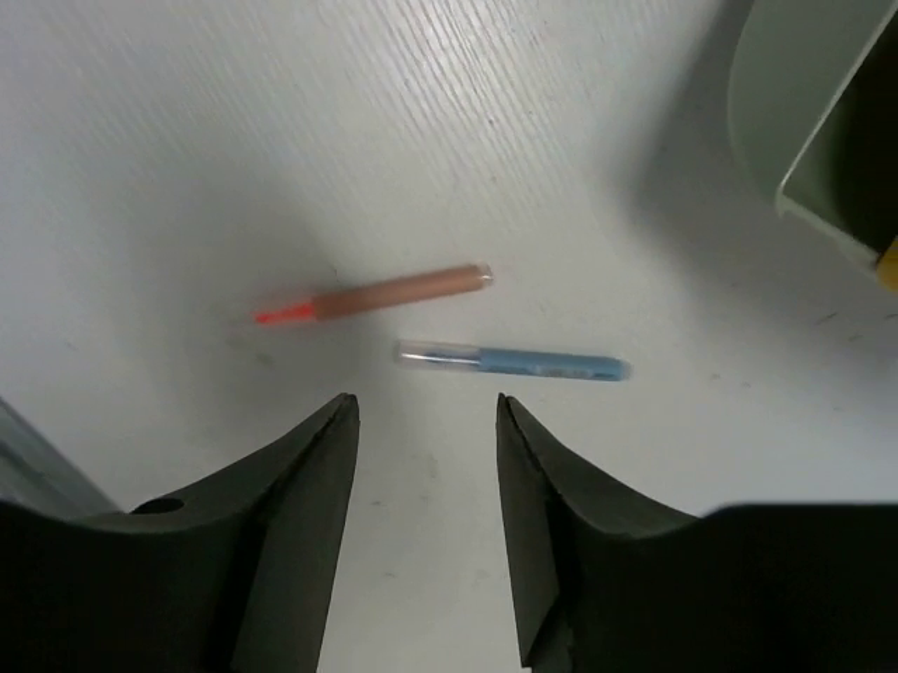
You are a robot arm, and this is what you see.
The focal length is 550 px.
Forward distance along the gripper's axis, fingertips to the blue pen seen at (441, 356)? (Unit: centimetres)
The approach depth from the fingertips to the blue pen seen at (441, 356) is about 8.3 cm.
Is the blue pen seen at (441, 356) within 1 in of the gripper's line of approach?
No.
